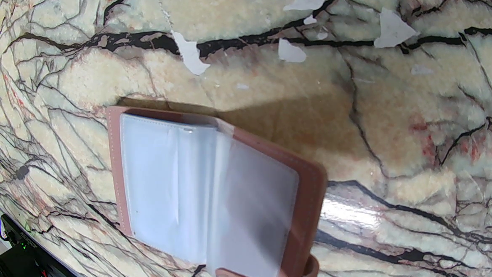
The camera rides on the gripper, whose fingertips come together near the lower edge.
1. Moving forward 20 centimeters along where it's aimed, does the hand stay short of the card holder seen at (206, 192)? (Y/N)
N
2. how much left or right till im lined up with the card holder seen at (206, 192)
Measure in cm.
left 2.3 centimeters
